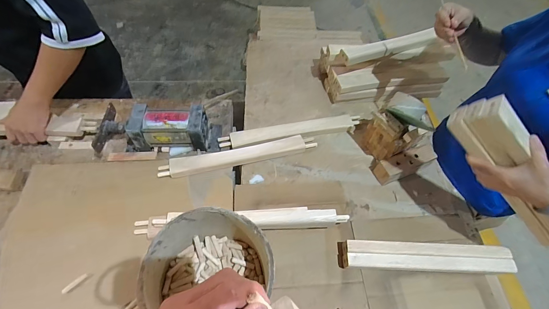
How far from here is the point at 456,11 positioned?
58.6cm

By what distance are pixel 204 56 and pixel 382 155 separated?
1694 millimetres

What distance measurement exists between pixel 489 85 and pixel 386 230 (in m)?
0.44

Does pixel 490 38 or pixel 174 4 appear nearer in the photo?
pixel 490 38

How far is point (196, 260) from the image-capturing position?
56.6cm

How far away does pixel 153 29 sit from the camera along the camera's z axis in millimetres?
2124

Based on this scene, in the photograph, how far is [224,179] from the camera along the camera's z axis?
718mm

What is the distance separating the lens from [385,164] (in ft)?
2.31

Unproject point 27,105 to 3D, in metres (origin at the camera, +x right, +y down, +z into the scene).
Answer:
(-0.596, -0.119, 0.659)

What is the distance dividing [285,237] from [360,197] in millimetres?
229

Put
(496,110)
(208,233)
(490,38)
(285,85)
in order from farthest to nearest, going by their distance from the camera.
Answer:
(285,85) → (490,38) → (208,233) → (496,110)

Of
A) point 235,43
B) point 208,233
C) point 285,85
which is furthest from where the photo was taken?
point 235,43

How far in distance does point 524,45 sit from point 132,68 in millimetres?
2101

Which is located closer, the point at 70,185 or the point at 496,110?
the point at 496,110

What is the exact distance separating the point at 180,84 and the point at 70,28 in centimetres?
134.7

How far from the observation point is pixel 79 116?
76.2 centimetres

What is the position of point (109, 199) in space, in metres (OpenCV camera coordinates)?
(-0.406, 0.112, 0.674)

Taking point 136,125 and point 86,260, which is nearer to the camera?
point 86,260

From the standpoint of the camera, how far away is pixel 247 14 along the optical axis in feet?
7.84

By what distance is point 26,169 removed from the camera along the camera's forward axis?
701 millimetres

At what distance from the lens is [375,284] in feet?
1.97

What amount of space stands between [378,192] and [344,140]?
0.591 ft

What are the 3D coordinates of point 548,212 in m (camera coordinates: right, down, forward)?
(0.456, 0.096, 0.455)
